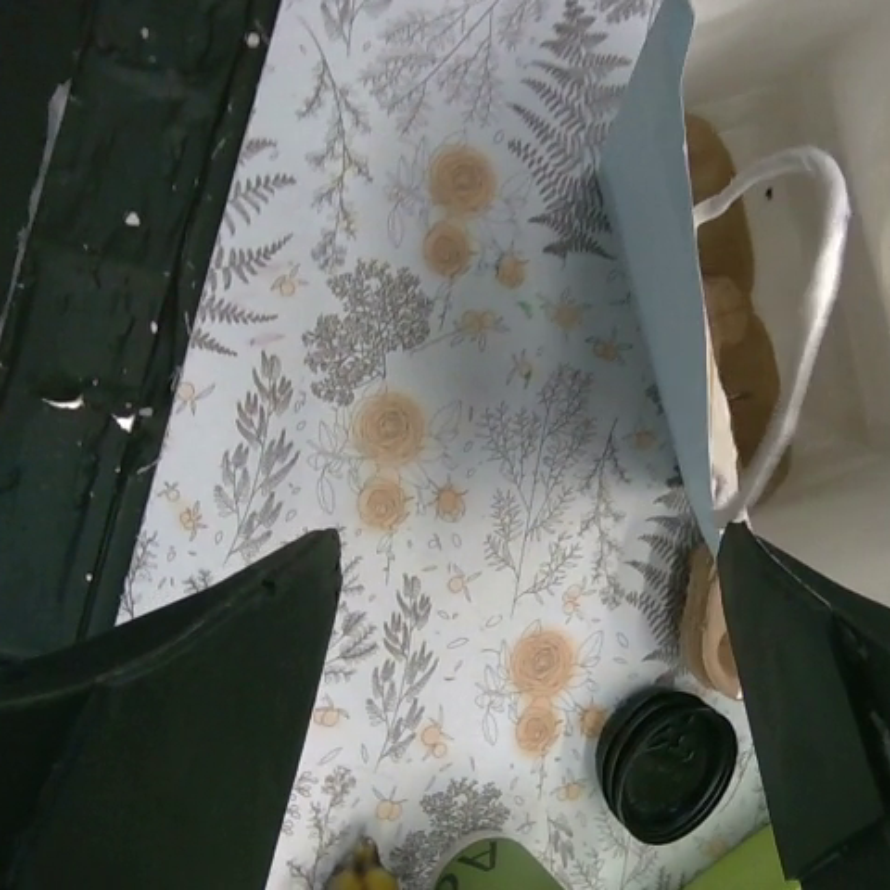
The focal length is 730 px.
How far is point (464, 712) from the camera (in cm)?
43.0
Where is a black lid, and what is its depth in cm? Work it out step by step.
Position in the image: (666, 755)
Edges: (614, 811), (715, 710)
Span in pixels = √((715 - 614)² + (811 - 710)²) = 143 px
Actual span ≈ 8.8 cm
Depth = focal length · actual span / span in pixels = 730 · 8.8 / 143 = 44.9 cm
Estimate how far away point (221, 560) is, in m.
0.373
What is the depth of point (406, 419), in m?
0.408
